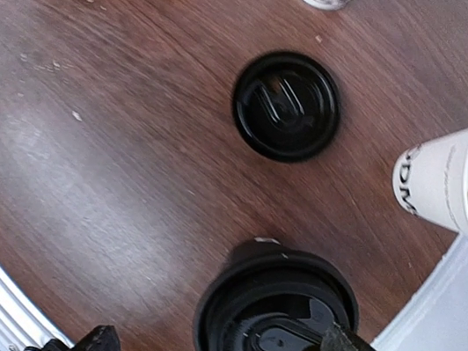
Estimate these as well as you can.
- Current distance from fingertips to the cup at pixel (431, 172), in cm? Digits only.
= 18.7
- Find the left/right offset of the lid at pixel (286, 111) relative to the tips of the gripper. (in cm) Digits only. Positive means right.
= 5.6
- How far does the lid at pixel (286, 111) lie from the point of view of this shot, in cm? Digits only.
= 23.6
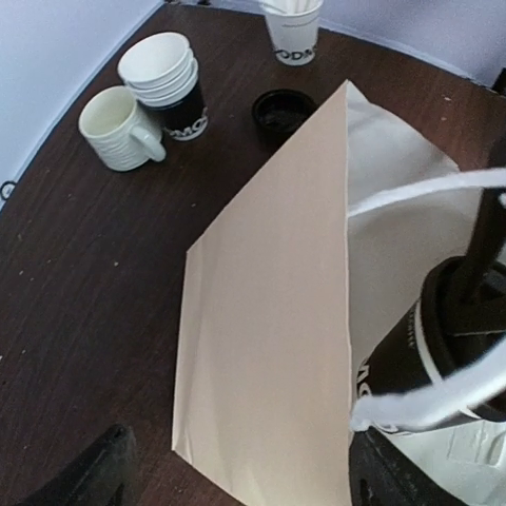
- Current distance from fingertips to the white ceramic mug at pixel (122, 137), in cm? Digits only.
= 42.8
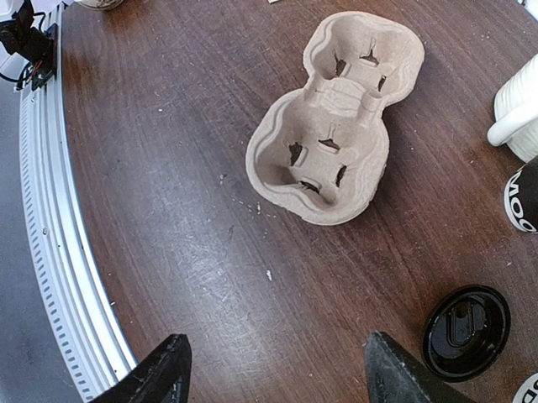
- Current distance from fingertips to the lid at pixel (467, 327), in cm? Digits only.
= 20.9
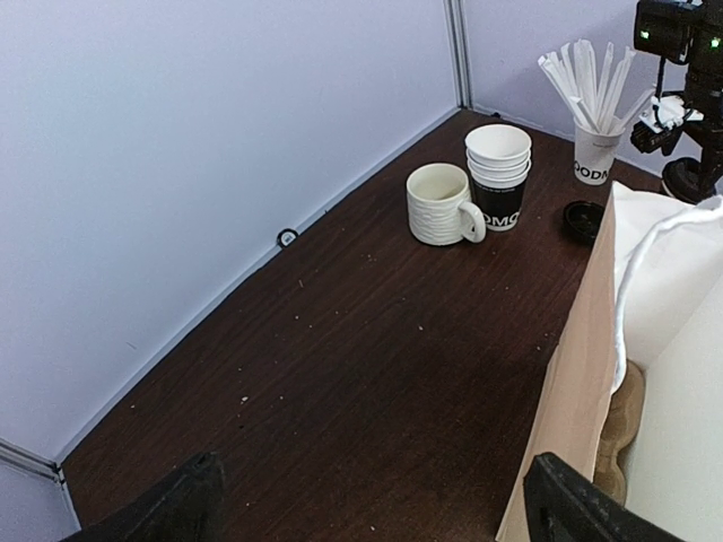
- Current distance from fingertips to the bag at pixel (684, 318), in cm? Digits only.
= 31.9
